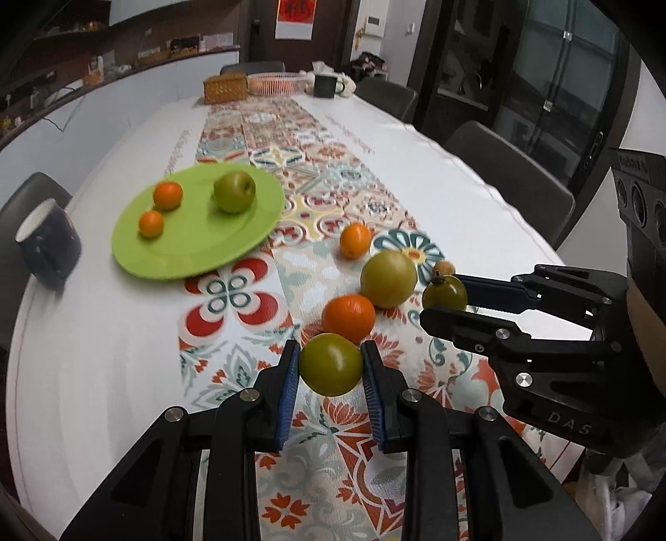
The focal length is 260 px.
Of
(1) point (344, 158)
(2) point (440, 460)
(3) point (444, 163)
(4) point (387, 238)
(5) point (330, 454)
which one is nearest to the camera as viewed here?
(2) point (440, 460)

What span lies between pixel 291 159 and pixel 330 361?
377 mm

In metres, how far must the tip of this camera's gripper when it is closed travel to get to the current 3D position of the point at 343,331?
0.05

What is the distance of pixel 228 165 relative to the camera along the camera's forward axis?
0.32 metres

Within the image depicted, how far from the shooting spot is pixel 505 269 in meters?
0.29

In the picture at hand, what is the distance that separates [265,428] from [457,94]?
3186 mm

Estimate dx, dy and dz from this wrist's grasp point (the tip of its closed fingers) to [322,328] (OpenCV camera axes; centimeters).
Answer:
(-0.6, 0.2, 7.6)

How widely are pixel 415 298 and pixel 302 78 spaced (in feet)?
3.15

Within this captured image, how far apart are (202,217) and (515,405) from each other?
32.3 cm

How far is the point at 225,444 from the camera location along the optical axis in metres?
0.06

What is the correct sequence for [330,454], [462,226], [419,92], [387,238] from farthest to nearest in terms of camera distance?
[419,92] > [462,226] > [387,238] > [330,454]

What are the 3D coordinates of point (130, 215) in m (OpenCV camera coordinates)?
(-0.253, -0.086, 0.243)

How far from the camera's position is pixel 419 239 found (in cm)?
29.5

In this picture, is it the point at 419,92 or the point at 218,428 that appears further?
the point at 419,92

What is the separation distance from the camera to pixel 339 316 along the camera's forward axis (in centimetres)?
17.7

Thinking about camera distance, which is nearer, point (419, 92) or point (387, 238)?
point (387, 238)

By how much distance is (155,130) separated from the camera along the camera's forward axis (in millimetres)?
504

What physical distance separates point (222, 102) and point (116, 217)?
69.1cm

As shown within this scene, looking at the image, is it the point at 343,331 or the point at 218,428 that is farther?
the point at 343,331

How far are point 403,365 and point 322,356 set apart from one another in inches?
4.40

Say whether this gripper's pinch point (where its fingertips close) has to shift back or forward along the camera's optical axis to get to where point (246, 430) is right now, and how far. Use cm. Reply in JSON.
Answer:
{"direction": "back", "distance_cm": 6.2}

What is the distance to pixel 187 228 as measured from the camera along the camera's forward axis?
0.838 ft

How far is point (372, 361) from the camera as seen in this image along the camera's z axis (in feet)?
0.35

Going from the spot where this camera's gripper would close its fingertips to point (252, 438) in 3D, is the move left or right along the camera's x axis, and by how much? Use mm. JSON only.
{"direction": "left", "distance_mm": 24}

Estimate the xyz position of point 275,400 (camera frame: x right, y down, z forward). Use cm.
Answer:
(-1.9, 4.2, 8.3)

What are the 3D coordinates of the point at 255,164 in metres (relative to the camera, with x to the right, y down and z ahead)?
(-0.120, -0.193, 0.371)

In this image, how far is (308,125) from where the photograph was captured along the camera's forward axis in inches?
20.58
